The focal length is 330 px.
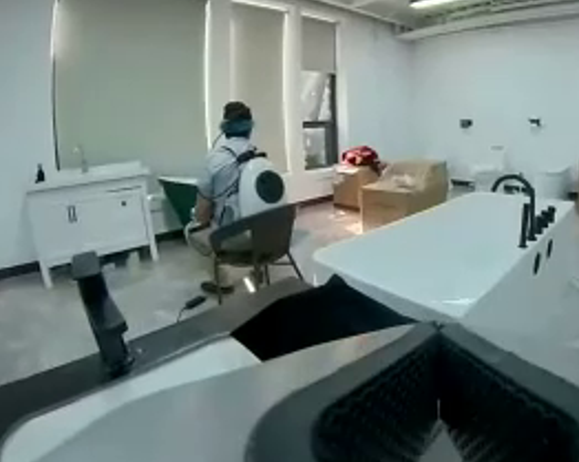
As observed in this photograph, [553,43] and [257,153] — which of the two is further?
[553,43]

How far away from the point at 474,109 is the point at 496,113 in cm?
38.9

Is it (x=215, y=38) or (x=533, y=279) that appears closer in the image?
(x=533, y=279)

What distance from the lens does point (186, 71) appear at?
140.13 inches

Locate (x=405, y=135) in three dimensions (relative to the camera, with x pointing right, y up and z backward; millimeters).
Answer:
(1860, 1582, -5210)

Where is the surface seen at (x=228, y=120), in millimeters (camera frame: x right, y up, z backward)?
(-381, 631, -2013)

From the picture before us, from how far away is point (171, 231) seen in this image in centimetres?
380.5

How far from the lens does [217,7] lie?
3454mm

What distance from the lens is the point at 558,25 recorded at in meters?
2.80

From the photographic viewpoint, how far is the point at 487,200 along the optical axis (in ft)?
6.24

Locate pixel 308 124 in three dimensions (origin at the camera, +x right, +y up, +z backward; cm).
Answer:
(21.1, 149.4, -473.2)

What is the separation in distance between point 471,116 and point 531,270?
159.29 inches

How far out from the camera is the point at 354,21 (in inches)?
172.35

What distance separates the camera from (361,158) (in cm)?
405.7

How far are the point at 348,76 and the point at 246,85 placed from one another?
61.33 inches

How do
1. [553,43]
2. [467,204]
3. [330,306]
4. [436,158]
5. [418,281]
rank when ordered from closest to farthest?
[330,306]
[418,281]
[467,204]
[553,43]
[436,158]

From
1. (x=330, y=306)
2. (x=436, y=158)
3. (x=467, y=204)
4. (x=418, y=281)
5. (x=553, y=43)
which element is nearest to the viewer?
(x=330, y=306)

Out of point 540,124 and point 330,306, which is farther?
point 540,124

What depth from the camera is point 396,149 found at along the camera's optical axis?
517.6cm

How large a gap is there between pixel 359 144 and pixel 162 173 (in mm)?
2703

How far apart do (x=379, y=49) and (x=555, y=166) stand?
10.798ft

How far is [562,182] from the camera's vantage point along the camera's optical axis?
2.99 m

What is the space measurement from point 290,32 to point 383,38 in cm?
168.3
